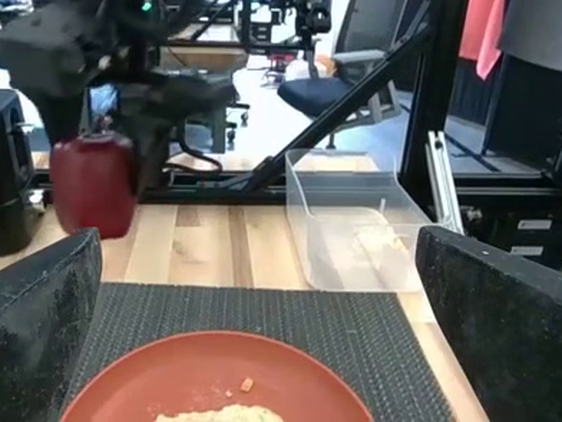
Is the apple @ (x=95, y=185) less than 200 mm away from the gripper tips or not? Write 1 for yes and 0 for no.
0
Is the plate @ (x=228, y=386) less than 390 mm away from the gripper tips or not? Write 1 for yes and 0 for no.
1
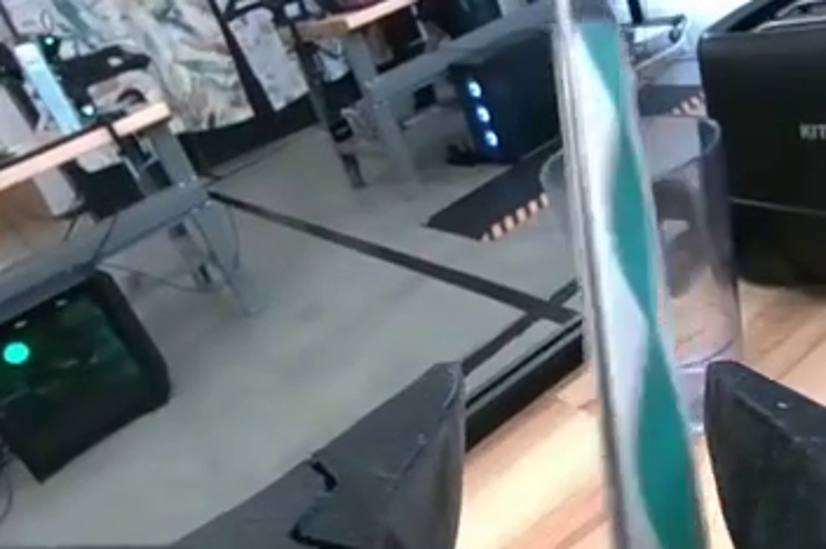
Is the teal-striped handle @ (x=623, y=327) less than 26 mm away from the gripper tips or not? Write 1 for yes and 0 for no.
1
